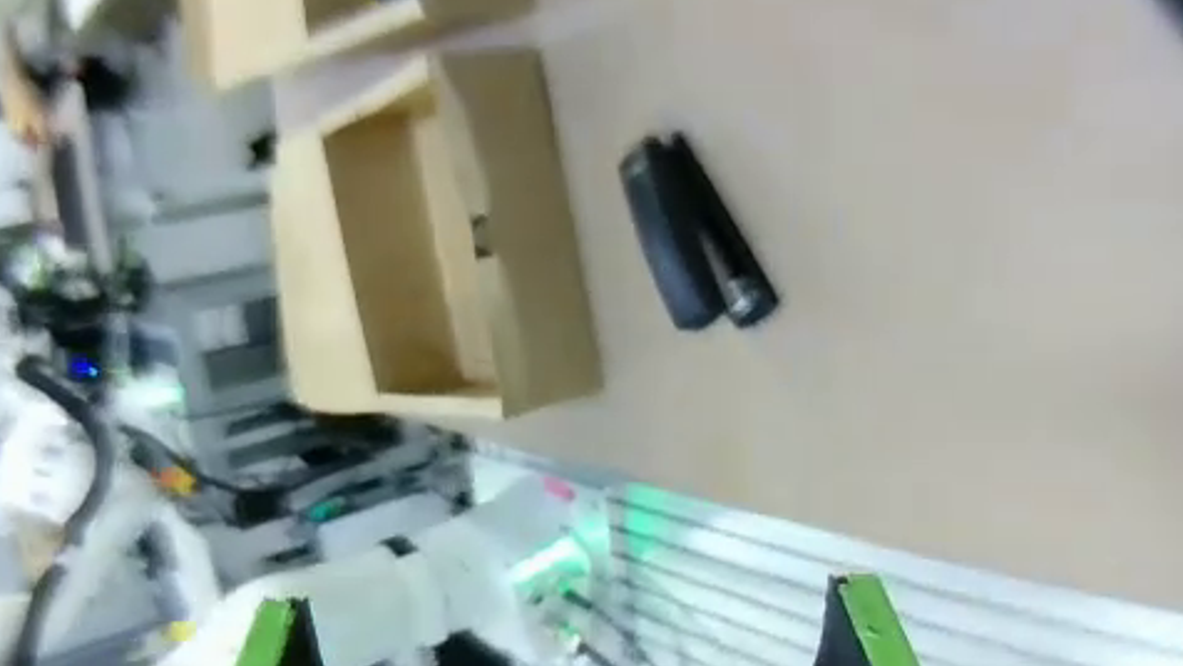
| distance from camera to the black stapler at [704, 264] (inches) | 18.8 |
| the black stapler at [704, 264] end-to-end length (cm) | 11.0 |
